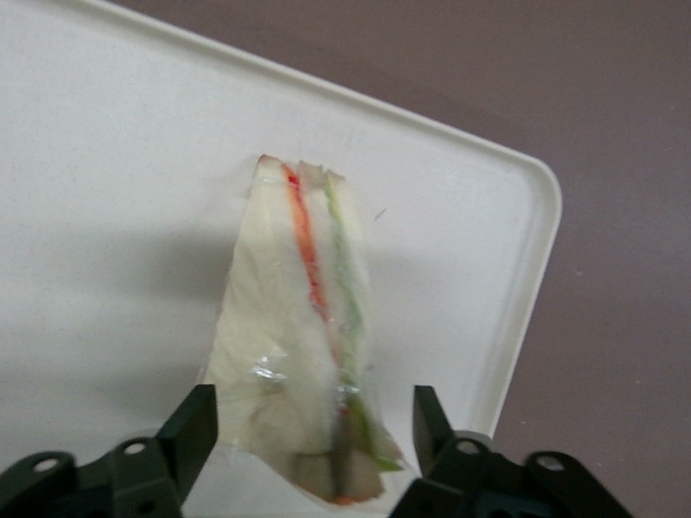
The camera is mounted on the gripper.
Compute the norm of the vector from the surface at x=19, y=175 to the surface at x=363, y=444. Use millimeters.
181 mm.

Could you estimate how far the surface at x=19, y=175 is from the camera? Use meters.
0.179 m.

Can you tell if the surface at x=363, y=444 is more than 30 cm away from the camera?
No.

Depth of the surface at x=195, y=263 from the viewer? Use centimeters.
21.0 cm.

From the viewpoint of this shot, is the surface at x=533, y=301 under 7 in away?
No.

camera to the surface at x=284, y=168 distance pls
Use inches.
8.1 in.

